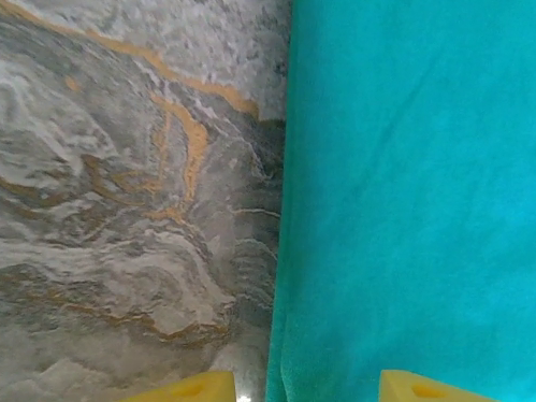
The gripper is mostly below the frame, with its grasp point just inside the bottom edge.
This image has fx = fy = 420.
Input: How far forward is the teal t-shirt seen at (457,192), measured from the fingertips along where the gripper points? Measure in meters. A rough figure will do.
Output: Approx. 0.04 m.
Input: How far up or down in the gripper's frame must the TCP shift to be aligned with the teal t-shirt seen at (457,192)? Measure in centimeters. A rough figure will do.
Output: Up by 3 cm.
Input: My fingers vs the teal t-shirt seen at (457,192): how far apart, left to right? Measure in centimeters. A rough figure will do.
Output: Right by 4 cm.
